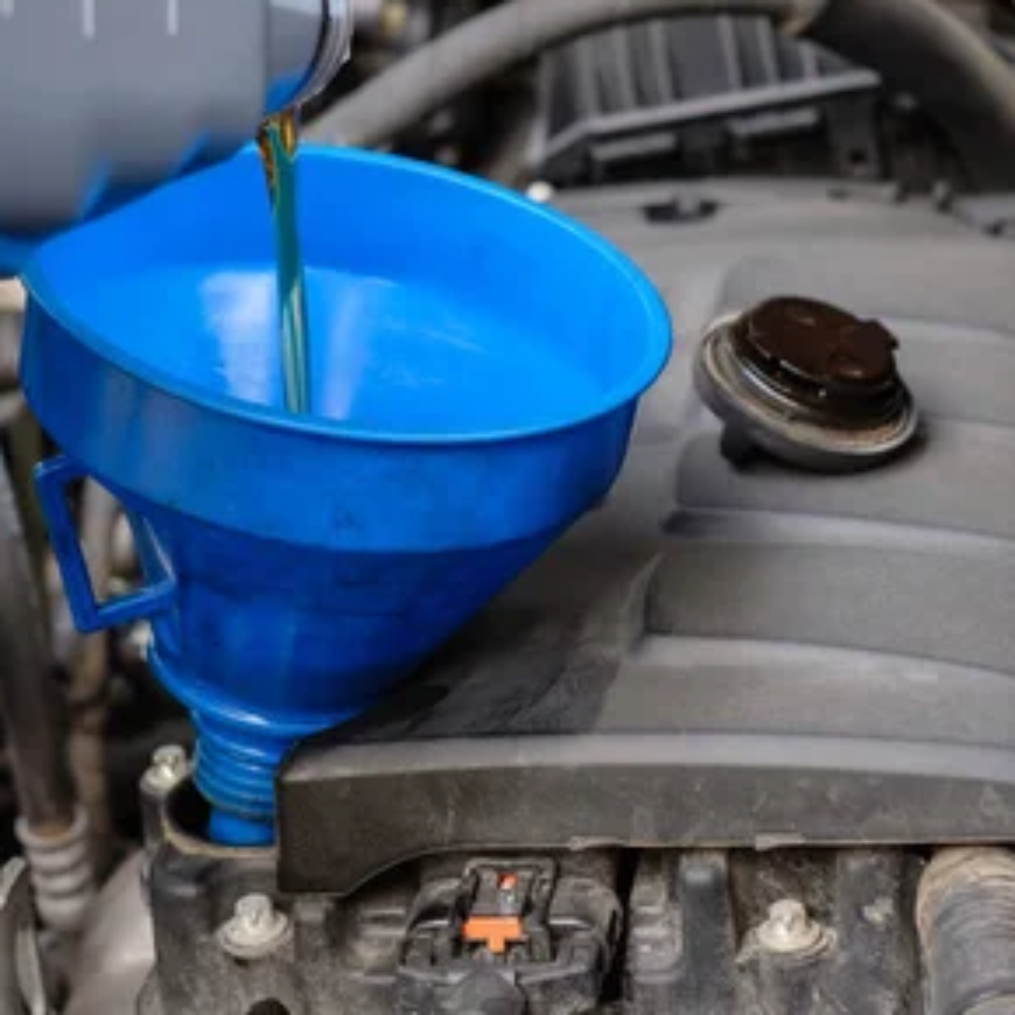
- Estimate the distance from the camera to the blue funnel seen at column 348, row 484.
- 0.906 meters
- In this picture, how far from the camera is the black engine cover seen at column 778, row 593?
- 0.983 meters
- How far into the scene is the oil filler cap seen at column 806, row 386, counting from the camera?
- 1.026 meters
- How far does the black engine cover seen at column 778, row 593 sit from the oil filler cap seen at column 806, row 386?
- 0.070 meters
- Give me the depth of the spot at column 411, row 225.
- 1.029 meters
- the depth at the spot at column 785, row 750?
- 0.929 meters
